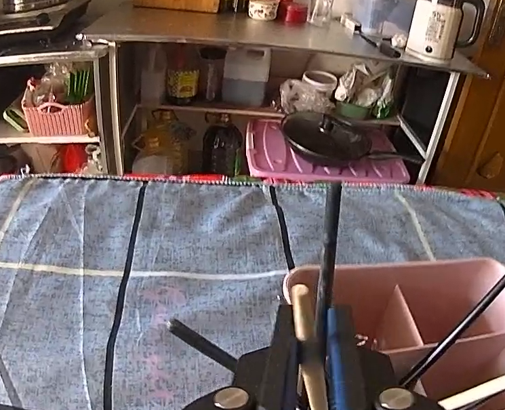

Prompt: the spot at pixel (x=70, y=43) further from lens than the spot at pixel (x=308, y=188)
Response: yep

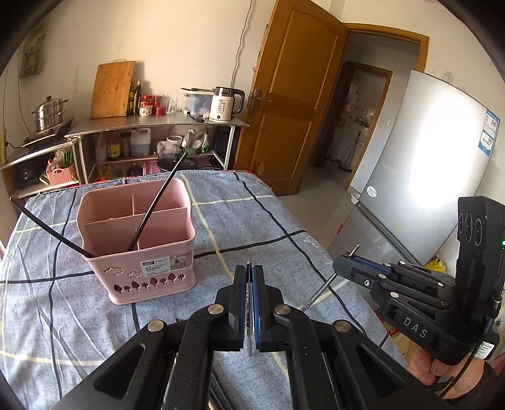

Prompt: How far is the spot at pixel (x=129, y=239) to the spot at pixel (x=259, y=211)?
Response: About 12.6 in.

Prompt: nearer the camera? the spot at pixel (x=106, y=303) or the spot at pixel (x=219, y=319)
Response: That would be the spot at pixel (x=219, y=319).

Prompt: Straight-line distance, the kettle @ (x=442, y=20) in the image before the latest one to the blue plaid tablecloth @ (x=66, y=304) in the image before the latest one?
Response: Just about 45.0 in.

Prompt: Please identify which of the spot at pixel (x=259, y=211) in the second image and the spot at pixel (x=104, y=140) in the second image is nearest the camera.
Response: It's the spot at pixel (x=259, y=211) in the second image.

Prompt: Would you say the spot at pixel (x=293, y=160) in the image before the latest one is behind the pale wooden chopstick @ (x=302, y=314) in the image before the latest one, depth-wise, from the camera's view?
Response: yep

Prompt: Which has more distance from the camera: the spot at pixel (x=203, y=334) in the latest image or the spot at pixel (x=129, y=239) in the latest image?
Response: The spot at pixel (x=129, y=239) in the latest image is the farther one.

